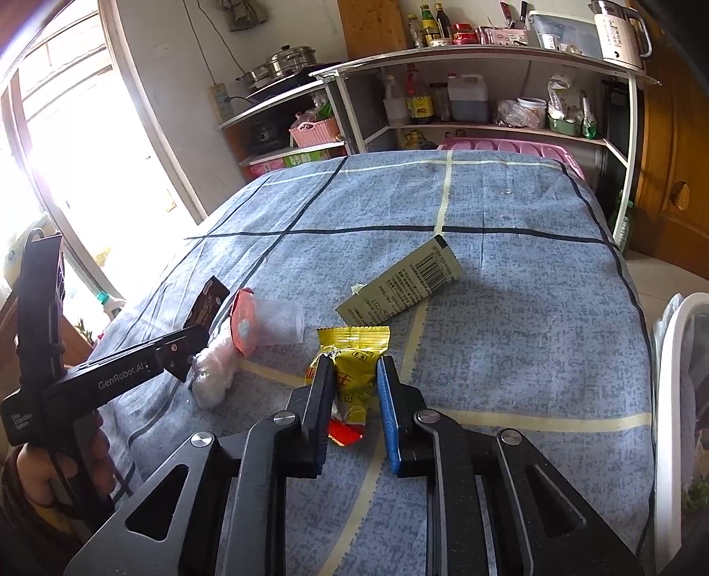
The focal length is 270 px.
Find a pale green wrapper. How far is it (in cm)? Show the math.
Position in the image: (403, 284)
Endpoints: (342, 318), (453, 253)
Span in the image = sqrt((453 - 342)^2 + (318 - 253)^2) = 129 px
Real span ≈ 8.4 cm
Distance from the camera = focal length * real span / span in the image = 270 * 8.4 / 129 = 17.6 cm
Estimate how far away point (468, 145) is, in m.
0.869
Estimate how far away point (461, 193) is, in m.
0.259
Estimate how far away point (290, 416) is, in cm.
7.7
